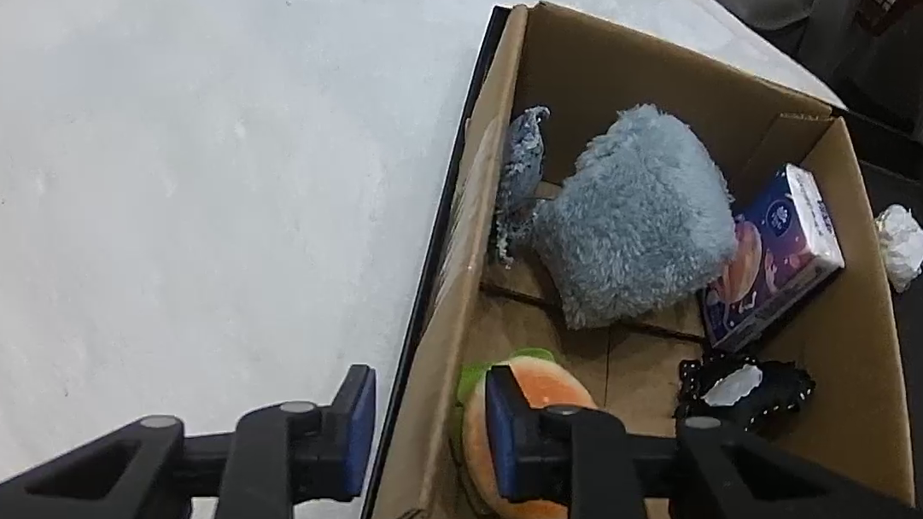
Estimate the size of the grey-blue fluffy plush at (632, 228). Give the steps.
Physical span ~ 6.3 cm
Endpoints: (587, 144), (674, 304)
Span in pixels = sqrt((674 - 587)**2 + (304 - 144)**2) = 182 px
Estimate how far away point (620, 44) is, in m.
0.223
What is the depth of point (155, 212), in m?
0.259
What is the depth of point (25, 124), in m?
0.281
